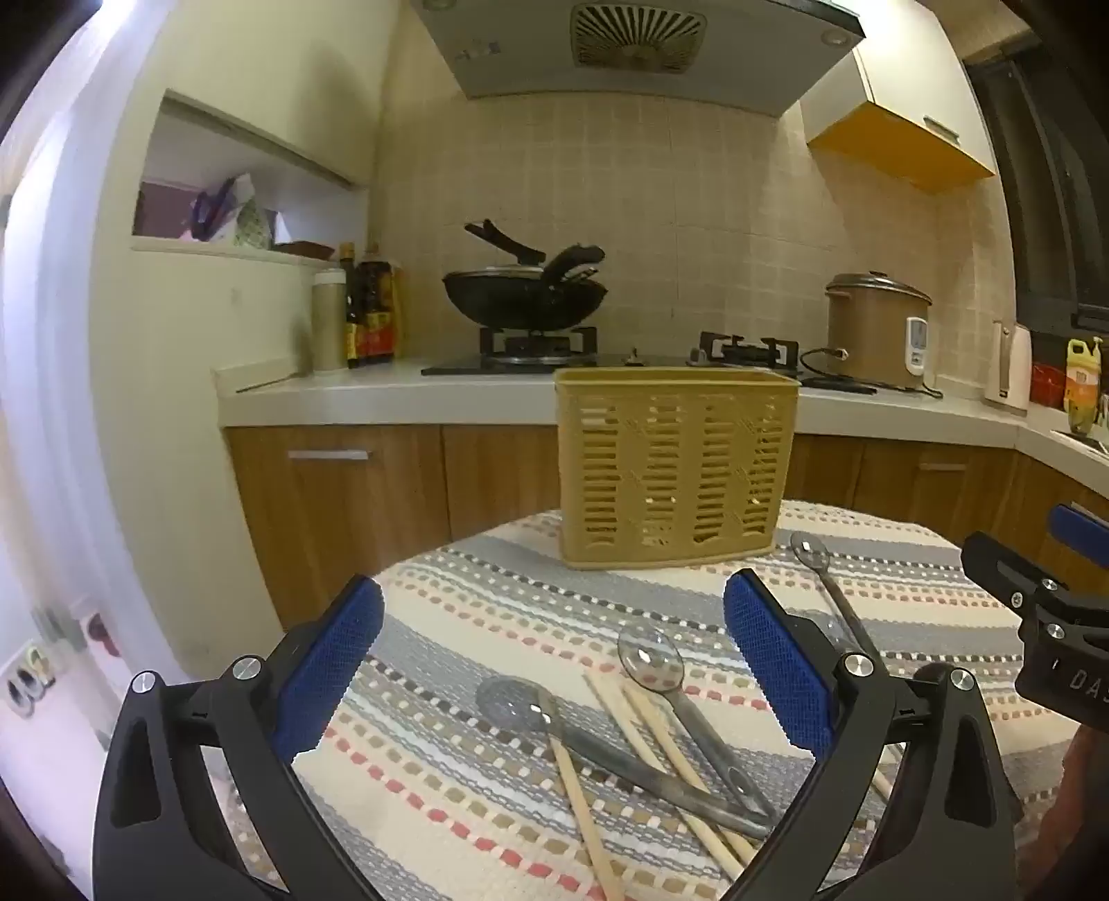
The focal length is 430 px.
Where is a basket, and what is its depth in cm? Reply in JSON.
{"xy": [671, 461], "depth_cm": 29.4}
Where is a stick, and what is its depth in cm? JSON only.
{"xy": [606, 692], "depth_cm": 20.7}
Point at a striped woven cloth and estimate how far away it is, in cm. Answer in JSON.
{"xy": [441, 802], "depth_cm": 14.0}
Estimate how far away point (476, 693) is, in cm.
20.8
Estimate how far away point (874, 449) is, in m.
0.503
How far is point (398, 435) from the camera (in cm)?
53.6
